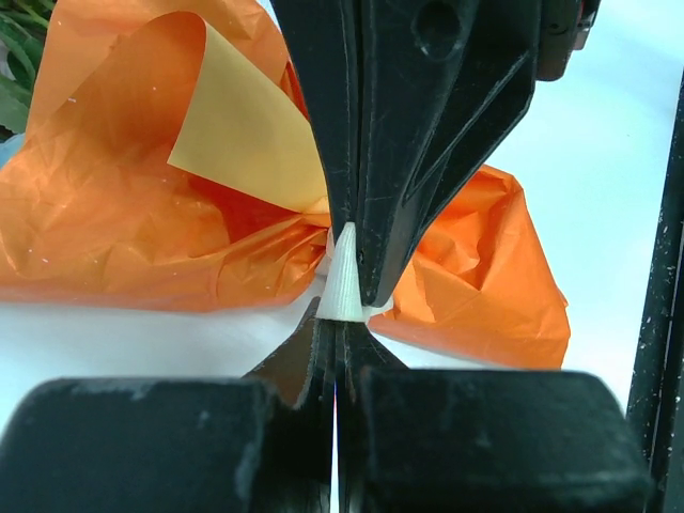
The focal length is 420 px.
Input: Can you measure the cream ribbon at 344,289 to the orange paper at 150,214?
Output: 121 millimetres or so.
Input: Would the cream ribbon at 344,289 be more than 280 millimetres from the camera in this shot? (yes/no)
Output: no
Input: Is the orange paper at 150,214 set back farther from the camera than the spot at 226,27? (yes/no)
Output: no
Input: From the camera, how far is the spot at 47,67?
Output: It's roughly 199 millimetres from the lens.
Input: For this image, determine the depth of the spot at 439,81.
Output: I'd estimate 78 millimetres.
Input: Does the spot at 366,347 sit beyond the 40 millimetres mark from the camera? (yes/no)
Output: yes
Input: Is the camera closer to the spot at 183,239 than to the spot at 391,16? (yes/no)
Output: no
